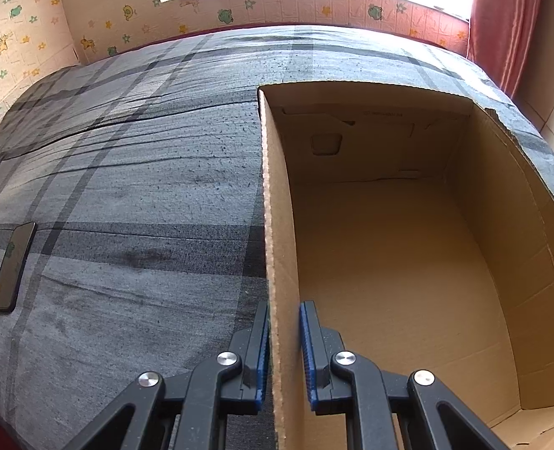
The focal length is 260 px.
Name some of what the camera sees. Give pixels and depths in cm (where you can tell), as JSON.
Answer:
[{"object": "empty cardboard box", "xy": [392, 255], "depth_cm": 21.3}, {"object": "dark phone", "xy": [13, 266]}]

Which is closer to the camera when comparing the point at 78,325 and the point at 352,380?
the point at 352,380

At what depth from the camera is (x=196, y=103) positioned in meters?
0.410

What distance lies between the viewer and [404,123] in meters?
0.212

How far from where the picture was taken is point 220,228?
0.797 ft

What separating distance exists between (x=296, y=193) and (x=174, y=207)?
13.2cm

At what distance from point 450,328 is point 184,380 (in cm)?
20.6

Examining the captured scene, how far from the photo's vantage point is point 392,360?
6.33 inches

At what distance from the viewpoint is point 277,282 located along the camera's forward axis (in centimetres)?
9.3

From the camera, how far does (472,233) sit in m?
0.216

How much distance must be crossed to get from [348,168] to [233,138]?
0.162m

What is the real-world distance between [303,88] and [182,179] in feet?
0.588

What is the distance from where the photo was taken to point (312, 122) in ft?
0.699

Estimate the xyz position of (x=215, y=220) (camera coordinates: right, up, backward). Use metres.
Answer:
(-0.061, 0.005, -0.249)

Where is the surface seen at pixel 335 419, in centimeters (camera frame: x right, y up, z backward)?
(4.1, -13.5, -13.8)

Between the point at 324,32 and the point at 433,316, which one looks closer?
the point at 433,316

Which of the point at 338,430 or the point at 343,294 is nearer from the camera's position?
the point at 338,430

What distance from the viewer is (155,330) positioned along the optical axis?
0.183 m
